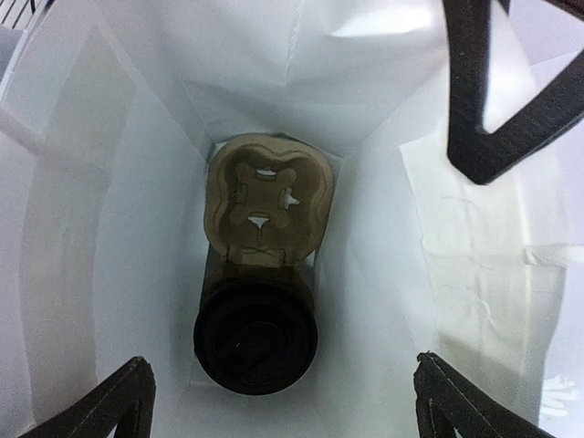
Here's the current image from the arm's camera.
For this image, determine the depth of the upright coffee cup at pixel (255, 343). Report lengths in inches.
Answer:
8.5 inches
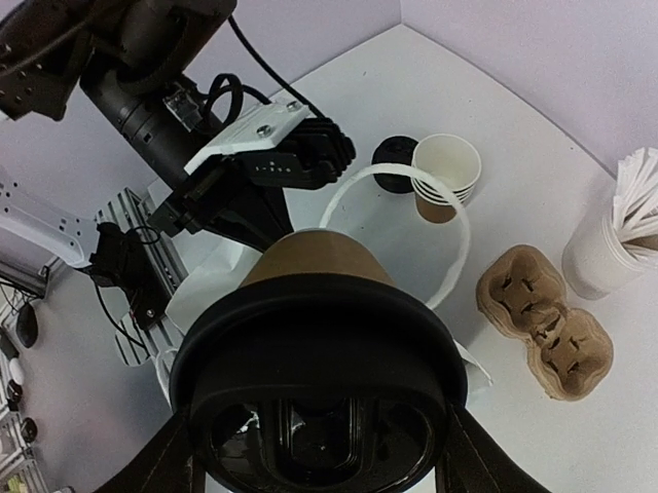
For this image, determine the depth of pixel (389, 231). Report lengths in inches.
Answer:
21.0 inches
